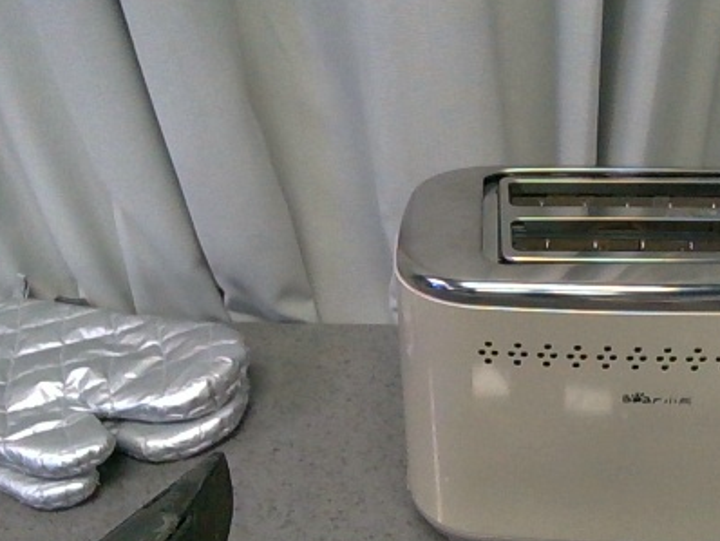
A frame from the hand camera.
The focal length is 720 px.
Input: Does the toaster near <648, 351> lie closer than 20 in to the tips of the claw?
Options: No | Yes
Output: Yes
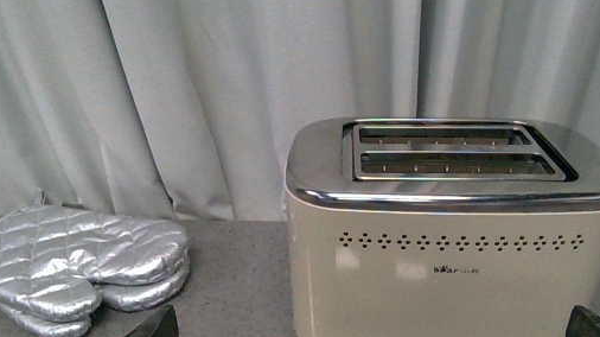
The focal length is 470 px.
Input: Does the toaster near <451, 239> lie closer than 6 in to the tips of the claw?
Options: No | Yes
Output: No
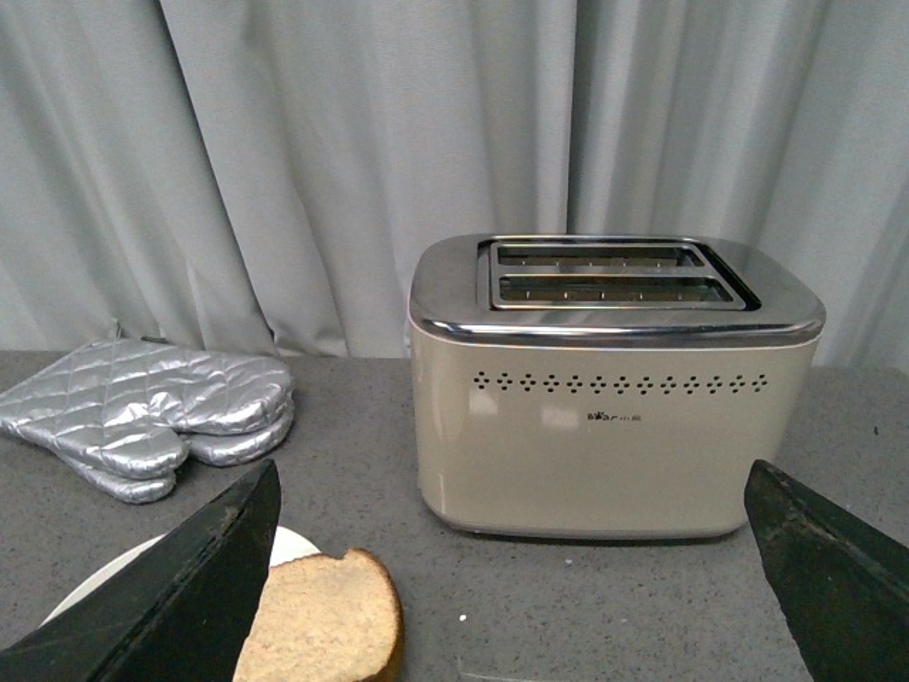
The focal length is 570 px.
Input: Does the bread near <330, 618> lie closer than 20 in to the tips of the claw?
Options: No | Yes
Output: Yes
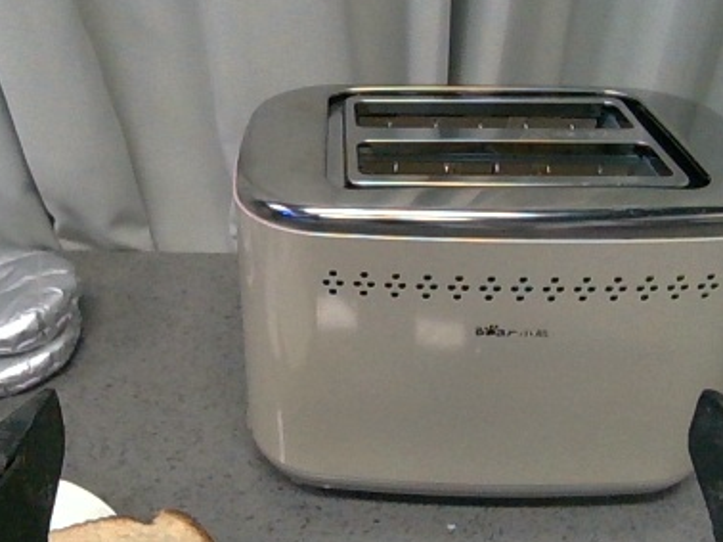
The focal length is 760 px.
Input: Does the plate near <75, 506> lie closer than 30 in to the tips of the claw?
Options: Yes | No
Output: Yes
